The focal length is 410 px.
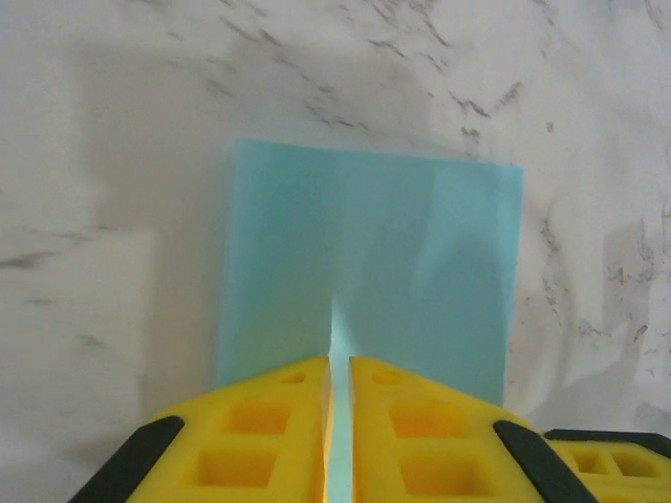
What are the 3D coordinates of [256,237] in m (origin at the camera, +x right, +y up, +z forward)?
(-0.015, 0.002, 0.080)

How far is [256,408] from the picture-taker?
0.070m

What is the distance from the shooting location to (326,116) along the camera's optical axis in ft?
0.281

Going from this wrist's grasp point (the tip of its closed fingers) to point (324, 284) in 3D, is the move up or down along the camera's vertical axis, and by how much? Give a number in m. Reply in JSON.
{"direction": "up", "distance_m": 0.022}

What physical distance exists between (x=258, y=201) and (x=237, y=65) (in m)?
0.025

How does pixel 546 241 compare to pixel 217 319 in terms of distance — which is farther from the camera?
pixel 546 241

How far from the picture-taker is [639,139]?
0.168m

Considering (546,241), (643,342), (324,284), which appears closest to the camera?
(324,284)

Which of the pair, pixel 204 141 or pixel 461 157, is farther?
pixel 461 157

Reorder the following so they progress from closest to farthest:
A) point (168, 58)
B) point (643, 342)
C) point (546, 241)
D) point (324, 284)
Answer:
1. point (168, 58)
2. point (324, 284)
3. point (546, 241)
4. point (643, 342)

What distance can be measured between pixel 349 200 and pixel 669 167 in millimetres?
184

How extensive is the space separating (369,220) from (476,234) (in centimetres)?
3.9

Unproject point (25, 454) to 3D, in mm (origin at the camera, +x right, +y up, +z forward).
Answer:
(-48, -32, 63)

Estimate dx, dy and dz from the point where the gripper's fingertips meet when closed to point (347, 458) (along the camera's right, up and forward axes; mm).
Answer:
(2, -21, 3)

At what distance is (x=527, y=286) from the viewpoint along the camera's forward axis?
136mm

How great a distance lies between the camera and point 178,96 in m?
0.069

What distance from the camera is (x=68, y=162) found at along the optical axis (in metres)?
0.062

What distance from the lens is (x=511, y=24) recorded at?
11.5cm

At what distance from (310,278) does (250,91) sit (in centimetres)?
3.9

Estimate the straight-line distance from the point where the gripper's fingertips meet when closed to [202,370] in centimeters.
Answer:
3.2

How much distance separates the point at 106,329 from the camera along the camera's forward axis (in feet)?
0.222

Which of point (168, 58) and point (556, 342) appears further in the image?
point (556, 342)

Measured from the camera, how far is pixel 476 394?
0.416 ft

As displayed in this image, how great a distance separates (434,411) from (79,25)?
0.271 ft

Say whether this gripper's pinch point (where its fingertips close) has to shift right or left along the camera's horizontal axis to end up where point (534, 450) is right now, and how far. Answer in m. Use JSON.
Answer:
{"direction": "right", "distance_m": 0.027}

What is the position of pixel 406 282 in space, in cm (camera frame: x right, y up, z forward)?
(1.8, -0.8, 10.4)

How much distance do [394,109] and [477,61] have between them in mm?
33
